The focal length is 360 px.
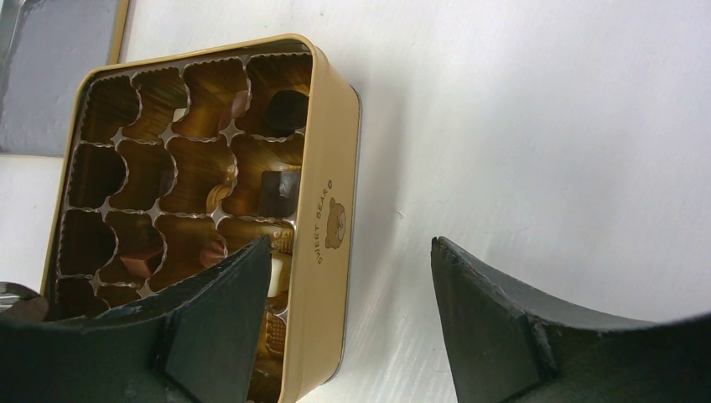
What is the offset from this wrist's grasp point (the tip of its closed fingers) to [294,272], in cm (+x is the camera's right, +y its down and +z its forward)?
(-2.4, 1.3, 0.8)

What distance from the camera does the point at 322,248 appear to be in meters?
0.179

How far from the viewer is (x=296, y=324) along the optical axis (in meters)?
0.159

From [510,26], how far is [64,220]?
28.9 centimetres

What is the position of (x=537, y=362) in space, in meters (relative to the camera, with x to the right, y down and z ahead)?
(0.032, 0.028, 0.063)

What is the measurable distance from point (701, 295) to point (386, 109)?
169 mm

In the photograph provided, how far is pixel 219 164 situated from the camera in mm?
226

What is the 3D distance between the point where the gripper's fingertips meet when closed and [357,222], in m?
0.062

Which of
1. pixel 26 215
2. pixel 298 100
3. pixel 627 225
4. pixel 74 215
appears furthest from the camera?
pixel 26 215

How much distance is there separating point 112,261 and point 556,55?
10.62 inches

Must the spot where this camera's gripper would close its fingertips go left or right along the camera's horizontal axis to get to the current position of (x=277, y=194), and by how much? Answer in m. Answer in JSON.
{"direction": "left", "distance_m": 0.040}

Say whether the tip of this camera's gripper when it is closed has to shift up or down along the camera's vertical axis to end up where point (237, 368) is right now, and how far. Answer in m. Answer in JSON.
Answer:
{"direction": "down", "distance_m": 0.031}

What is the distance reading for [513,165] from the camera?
0.183m

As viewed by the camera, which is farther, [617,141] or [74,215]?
[74,215]

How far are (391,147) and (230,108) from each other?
10.1 centimetres

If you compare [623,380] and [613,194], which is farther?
[613,194]

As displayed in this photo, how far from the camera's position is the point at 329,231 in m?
0.186

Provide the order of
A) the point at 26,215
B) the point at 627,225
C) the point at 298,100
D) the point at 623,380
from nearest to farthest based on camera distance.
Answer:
1. the point at 623,380
2. the point at 627,225
3. the point at 298,100
4. the point at 26,215

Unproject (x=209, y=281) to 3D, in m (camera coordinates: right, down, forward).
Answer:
(-0.038, 0.021, 0.094)

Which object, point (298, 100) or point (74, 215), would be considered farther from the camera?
point (74, 215)

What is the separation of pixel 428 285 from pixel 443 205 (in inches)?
1.69

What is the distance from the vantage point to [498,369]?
0.263 feet

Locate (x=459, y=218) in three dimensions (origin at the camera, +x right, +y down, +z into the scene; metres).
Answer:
(0.056, 0.008, 0.190)

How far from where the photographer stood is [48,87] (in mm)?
346

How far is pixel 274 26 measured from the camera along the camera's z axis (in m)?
0.254

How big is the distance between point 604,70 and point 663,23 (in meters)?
0.030

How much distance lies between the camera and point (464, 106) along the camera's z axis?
197 mm
